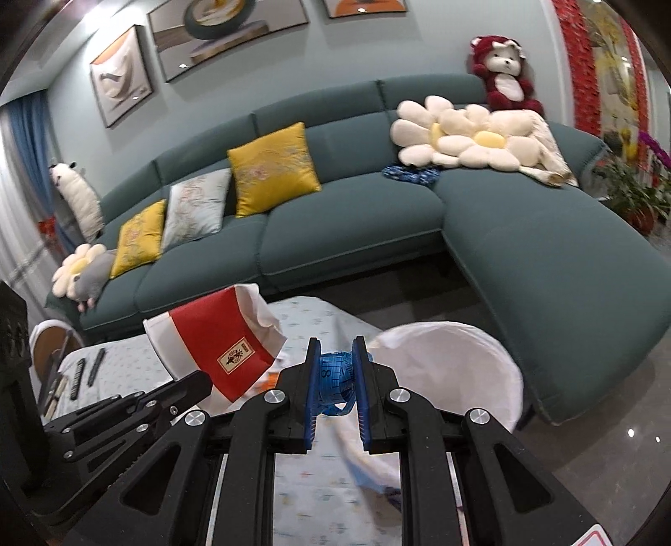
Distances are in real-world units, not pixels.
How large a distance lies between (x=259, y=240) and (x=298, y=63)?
3.602 ft

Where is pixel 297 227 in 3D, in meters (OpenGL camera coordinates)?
(-0.146, 0.205, -0.942)

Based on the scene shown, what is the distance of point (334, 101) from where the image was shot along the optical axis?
1152 millimetres

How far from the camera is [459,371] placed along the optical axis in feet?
1.337

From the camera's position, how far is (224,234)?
1.061 meters

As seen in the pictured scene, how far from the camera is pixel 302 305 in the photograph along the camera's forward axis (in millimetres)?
542

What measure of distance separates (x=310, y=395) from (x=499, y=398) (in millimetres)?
346

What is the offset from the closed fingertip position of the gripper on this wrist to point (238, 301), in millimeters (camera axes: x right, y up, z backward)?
(-68, 24, -40)

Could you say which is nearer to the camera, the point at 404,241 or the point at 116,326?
the point at 404,241

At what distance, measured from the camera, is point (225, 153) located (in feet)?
4.086

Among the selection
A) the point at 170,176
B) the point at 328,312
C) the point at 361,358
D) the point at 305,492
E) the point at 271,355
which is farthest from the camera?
the point at 170,176

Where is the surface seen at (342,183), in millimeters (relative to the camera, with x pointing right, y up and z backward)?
(26, 449, -1123)

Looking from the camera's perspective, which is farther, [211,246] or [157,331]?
[211,246]

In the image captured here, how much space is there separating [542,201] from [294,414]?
0.952 m

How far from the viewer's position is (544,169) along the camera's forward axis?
2.551ft

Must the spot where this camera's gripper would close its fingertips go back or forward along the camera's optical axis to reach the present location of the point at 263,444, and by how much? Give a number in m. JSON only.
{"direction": "back", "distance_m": 0.072}

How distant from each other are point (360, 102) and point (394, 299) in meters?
1.051

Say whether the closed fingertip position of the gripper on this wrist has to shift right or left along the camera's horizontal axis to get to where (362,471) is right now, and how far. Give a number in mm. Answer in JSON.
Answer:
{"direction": "right", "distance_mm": 30}

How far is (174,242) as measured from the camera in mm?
1131

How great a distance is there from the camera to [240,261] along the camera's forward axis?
92.3cm

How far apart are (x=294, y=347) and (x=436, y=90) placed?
58.79 inches

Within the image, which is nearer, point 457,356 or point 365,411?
point 365,411

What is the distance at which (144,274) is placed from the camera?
42.48 inches

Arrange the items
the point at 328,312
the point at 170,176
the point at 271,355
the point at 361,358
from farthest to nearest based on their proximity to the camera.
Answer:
the point at 170,176
the point at 328,312
the point at 271,355
the point at 361,358

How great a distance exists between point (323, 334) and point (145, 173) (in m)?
1.652

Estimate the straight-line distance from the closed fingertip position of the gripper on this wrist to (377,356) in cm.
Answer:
28.4

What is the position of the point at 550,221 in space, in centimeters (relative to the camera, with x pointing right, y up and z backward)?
(63.4, 18.3, -56.5)
